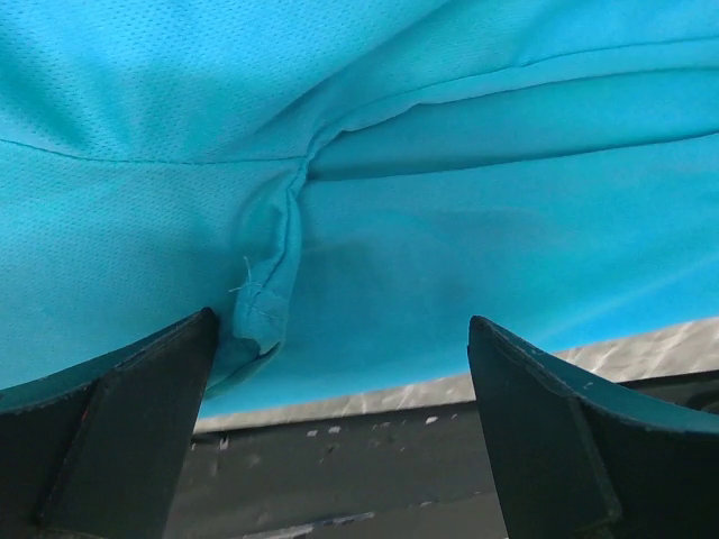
* **point (351, 436) z distance from camera:** 0.219 m
* **larger camera distance point (55, 329) or point (455, 267):** point (455, 267)
* **depth to point (618, 91):** 0.177 m
* **point (401, 501) distance from viewpoint:** 0.248 m
* **straight-line distance point (351, 436) to point (455, 267):** 0.100 m
* **3D distance between point (55, 329) and point (205, 401):** 0.061 m
* **point-to-point distance point (260, 335)–point (401, 501):** 0.152 m
* **point (205, 401) camera distance:** 0.179 m
